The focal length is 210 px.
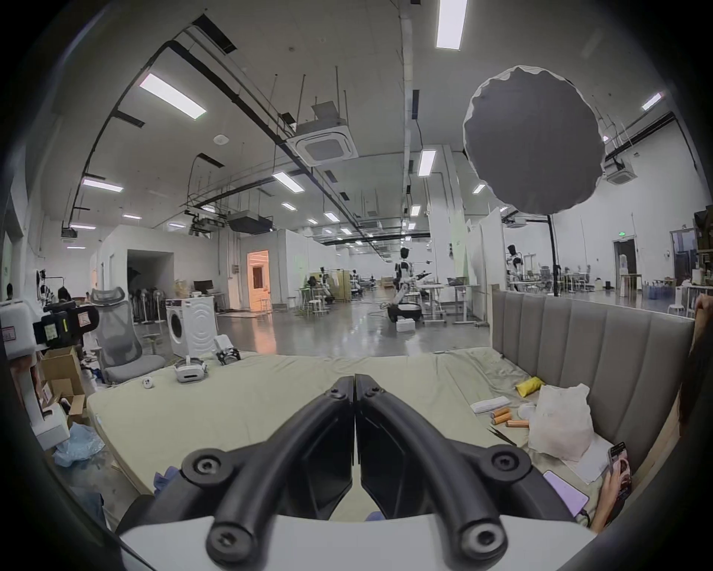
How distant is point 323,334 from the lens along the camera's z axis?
3942mm

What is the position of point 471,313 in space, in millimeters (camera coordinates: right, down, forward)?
(2481, 592, 4115)

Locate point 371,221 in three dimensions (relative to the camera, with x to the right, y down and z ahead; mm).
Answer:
(592, -2640, 8301)

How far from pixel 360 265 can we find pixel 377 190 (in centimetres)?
328.8

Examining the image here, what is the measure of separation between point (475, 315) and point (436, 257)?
2497 mm

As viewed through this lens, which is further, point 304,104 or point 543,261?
point 543,261

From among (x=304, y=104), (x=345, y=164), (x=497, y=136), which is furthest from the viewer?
(x=345, y=164)

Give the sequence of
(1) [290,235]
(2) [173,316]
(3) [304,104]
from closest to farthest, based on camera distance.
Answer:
(2) [173,316] → (3) [304,104] → (1) [290,235]

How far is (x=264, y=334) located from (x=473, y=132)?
4.522m

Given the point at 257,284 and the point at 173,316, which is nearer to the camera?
the point at 173,316

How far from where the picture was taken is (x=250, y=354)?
132.7 cm

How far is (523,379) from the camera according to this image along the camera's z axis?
0.654 meters

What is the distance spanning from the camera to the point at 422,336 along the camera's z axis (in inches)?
127.02

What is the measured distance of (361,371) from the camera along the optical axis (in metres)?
1.033

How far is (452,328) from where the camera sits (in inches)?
136.11

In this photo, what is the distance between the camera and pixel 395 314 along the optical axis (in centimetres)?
427.8

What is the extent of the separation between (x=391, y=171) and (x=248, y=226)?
18.660 feet

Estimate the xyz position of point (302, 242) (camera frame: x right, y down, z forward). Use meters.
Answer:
(-2.117, -1.718, 7.984)

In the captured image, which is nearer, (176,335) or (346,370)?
(346,370)

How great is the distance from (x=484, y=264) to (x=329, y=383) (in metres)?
3.371

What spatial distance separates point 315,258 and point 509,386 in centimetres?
799.2

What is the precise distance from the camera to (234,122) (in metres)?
3.814

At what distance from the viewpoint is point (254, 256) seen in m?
7.629
